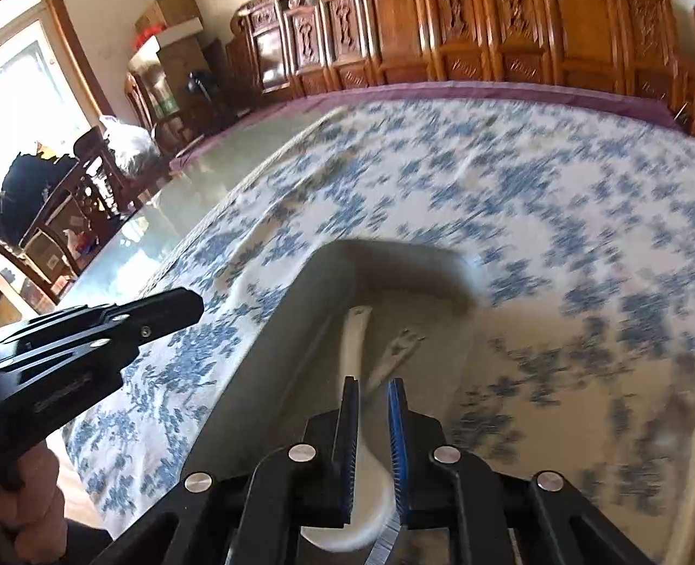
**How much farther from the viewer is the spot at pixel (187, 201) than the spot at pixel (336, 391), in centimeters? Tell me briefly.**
37.4 cm.

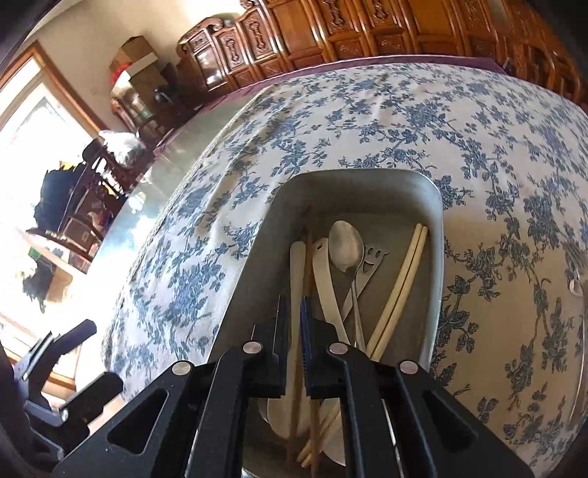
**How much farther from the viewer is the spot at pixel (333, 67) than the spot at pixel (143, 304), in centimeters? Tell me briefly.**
53.0 cm.

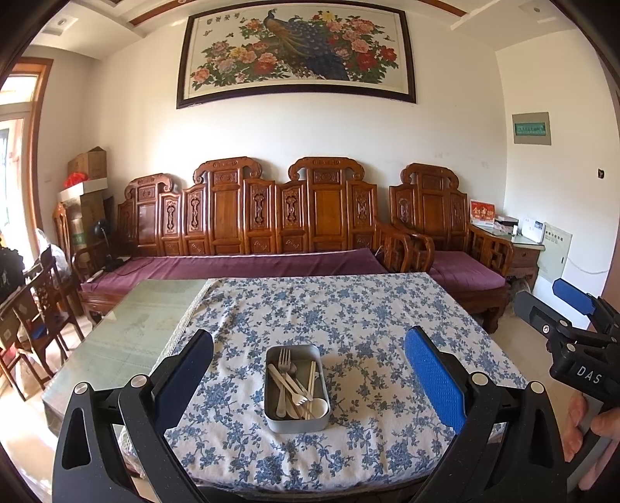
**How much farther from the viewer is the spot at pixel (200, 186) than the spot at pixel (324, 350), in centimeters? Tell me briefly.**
94.6 cm.

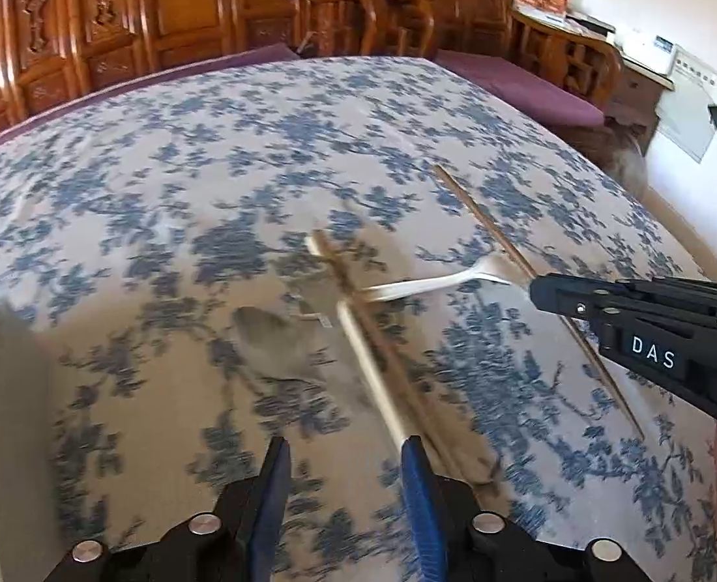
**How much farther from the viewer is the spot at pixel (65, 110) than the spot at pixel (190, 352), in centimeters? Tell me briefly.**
61.1 cm.

